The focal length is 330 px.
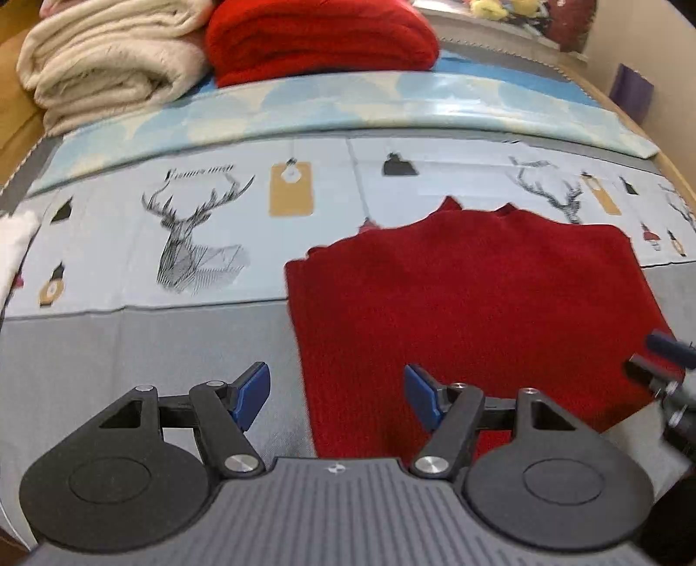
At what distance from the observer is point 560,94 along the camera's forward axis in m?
0.781

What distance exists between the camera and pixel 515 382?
0.899 feet

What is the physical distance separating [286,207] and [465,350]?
0.290 metres

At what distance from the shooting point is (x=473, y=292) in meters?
0.342

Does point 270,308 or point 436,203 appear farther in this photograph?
point 436,203

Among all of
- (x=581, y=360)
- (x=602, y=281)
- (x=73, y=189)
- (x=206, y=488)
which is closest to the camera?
(x=206, y=488)

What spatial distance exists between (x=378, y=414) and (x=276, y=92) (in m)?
0.694

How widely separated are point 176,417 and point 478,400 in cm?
9.2

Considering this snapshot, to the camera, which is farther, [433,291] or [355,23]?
[355,23]

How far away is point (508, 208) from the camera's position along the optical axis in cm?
41.9

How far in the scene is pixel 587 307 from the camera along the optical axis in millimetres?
323

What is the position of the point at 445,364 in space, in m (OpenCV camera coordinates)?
(0.098, 0.069, 0.292)

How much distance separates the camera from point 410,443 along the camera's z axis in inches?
9.62

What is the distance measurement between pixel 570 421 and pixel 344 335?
245 mm

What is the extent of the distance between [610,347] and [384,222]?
0.335 metres

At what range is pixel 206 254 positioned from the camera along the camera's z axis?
38.3 cm

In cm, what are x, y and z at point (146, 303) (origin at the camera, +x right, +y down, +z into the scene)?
(-23.5, 1.4, 34.3)

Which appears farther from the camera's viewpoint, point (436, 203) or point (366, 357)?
point (436, 203)

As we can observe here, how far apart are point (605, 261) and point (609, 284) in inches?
1.53

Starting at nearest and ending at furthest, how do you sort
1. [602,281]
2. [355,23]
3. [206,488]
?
[206,488], [602,281], [355,23]

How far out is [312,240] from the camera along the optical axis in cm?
39.4

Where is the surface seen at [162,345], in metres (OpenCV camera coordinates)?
(-0.197, 0.058, 0.316)

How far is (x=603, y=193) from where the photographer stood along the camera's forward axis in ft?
1.622
